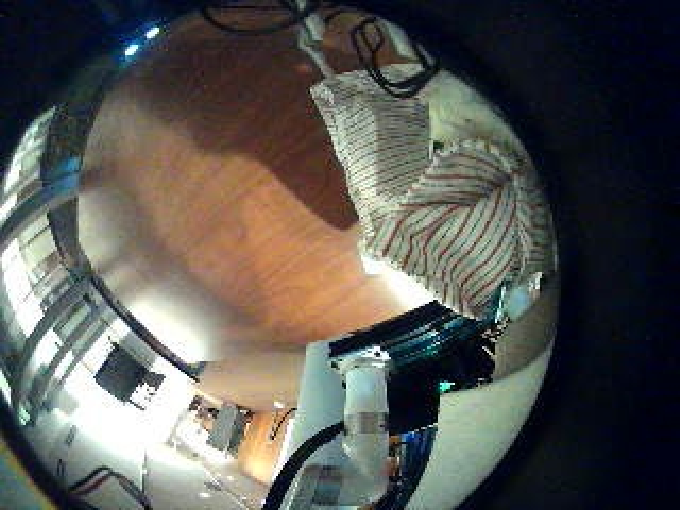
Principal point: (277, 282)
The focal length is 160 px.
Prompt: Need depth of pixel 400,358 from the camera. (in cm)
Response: 29.6 cm

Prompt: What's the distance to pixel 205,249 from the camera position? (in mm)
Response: 189 mm

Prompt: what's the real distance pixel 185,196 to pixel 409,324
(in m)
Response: 0.430 m

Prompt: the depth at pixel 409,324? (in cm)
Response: 26.0 cm

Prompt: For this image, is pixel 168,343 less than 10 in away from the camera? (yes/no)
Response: No

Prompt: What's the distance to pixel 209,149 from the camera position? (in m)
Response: 0.118 m

